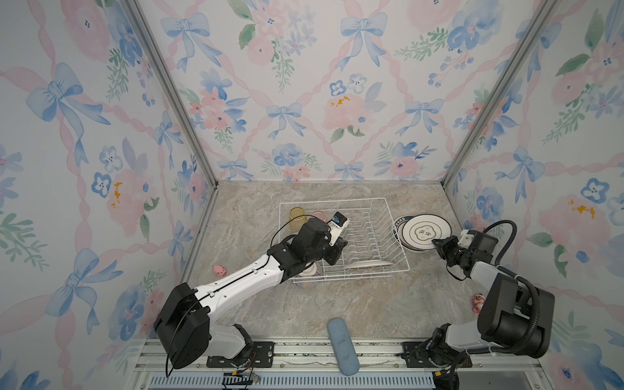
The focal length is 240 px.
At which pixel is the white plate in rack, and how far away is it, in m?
(365, 263), 0.821 m
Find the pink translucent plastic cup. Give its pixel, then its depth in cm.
(318, 214), 96.8 cm
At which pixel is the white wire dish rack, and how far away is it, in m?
(375, 246), 0.980 m
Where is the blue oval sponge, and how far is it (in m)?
(340, 337), 0.763 m
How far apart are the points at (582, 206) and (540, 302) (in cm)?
35.8
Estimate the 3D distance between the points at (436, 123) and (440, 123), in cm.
2.0
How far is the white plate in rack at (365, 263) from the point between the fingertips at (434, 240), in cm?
31.0
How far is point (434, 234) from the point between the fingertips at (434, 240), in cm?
2.9
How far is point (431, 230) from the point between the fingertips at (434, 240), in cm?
4.7
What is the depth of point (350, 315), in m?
0.835
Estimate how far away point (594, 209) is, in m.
0.590
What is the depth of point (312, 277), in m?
0.850
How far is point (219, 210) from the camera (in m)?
1.129
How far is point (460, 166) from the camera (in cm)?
114.2
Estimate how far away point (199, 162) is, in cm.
112.1
